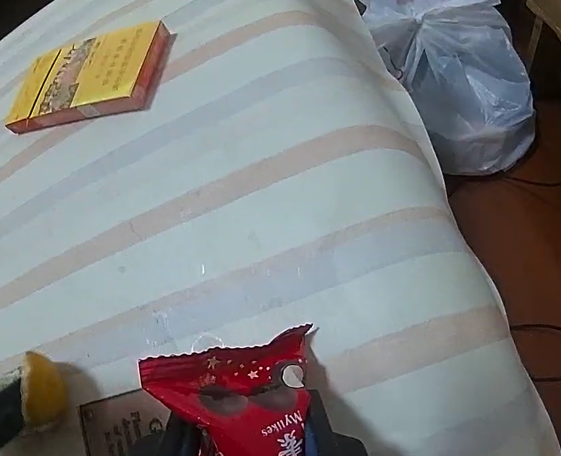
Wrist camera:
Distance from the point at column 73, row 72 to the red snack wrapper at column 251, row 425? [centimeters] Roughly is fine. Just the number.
21
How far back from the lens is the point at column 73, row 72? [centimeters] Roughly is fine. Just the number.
21
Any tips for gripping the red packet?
Pinch it gently, since the wrapper is flexible and whatever is inside could get crushed.
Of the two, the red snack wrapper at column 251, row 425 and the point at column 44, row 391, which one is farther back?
point at column 44, row 391
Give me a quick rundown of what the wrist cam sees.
A pale surface with soft pink and blue-grey stripes fills most of the view, with a red snack packet at the bottom near the gripper and a yellow and red box at the upper left. Part of something with a yellow end pokes in at the lower left, next to a flat dark item with printed text. A tied plastic bag sits off to the right over a brown floor, with some dark cables nearby.
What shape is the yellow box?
Flat and rectangular
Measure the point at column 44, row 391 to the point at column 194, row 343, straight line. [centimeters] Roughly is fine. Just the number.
6
